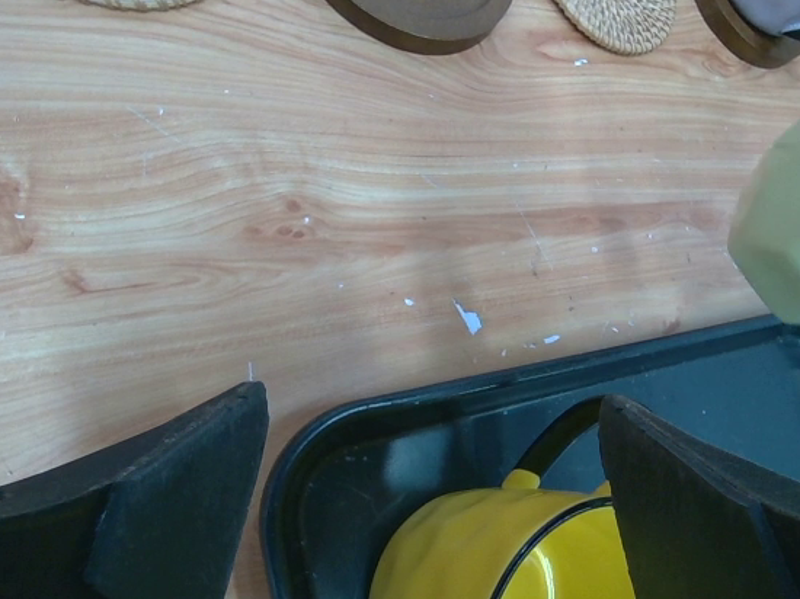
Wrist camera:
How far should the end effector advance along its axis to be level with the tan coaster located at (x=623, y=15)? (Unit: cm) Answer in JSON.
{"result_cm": 25.0}
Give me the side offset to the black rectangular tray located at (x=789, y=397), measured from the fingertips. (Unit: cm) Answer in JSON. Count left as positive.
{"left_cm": -19.9}
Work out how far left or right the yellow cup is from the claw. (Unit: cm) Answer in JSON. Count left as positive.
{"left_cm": -1.9}
